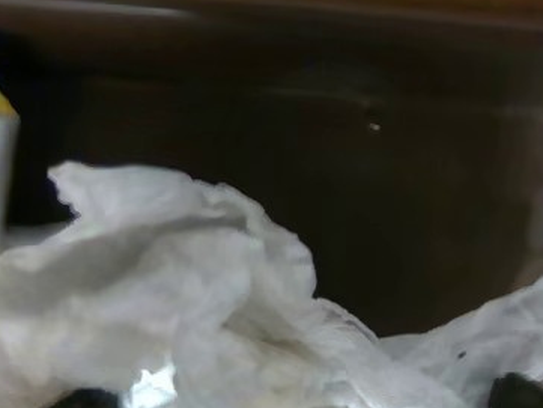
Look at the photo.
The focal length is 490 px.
- i need the depth for the point at x=51, y=56
Options: 13.7 centimetres | 19.8 centimetres | 9.5 centimetres
- 9.5 centimetres
- i need the depth for the point at x=285, y=181
Options: 14.8 centimetres | 10.2 centimetres | 7.0 centimetres | 4.8 centimetres
- 10.2 centimetres
- i need the depth for the point at x=461, y=225
Options: 5.2 centimetres | 2.6 centimetres | 1.3 centimetres | 10.5 centimetres
- 10.5 centimetres
- i need the depth for the point at x=20, y=118
Options: 9.8 centimetres | 6.7 centimetres
- 9.8 centimetres
- i need the depth for the point at x=382, y=380
Options: 18.8 centimetres | 9.3 centimetres
- 9.3 centimetres
- i need the depth for the point at x=26, y=101
Options: 9.7 centimetres | 6.0 centimetres
- 9.7 centimetres
